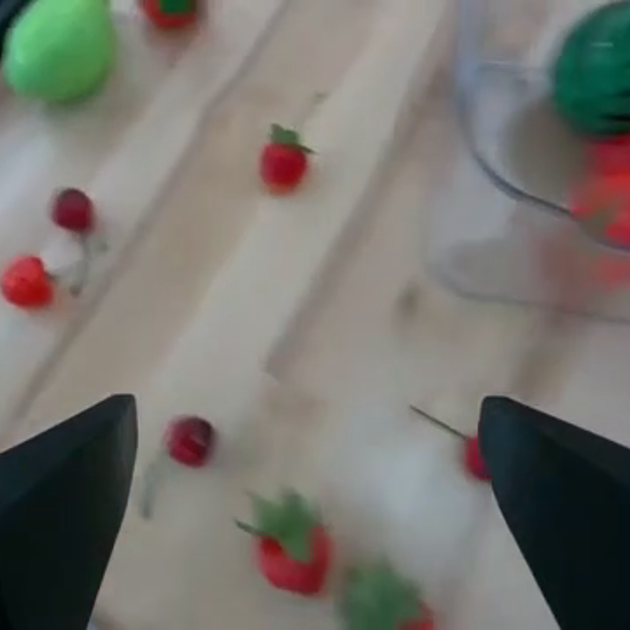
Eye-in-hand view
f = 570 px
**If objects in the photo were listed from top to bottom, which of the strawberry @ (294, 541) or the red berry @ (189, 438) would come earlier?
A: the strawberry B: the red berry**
B

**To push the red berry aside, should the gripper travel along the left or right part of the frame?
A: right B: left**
B

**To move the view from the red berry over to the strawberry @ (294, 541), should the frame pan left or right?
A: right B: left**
A

